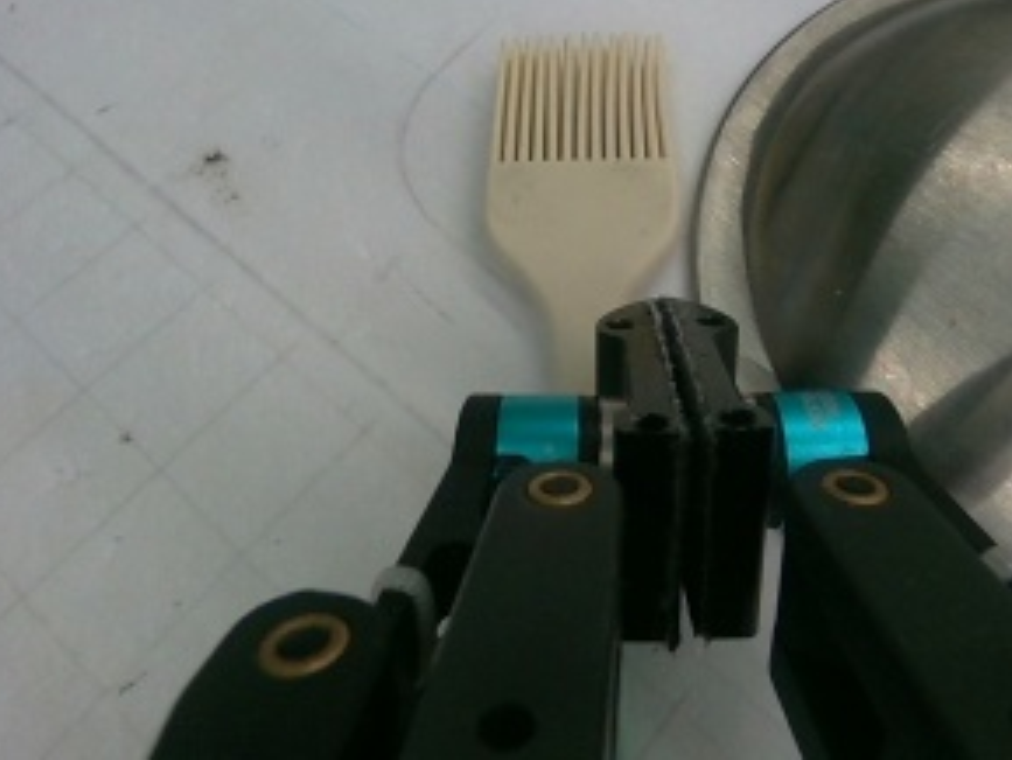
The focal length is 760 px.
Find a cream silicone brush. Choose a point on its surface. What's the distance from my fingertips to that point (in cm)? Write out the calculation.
Where the fingertips would meet: pixel (642, 382), depth ≈ 11.2 cm
Cream silicone brush: pixel (583, 166), depth ≈ 13.5 cm
Forward = object depth − fingertip depth = 13.5 − 11.2 = 2.3 cm
Right of the fingertips ≈ -0.9 cm
Down from the fingertips ≈ -3.7 cm
Distance = √(forward² + right² + down²) = √(2.3² + (-0.9)² + (-3.7)²) = 4.4 cm
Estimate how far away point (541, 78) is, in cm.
14.3
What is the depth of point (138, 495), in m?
0.112
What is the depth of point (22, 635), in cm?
10.4
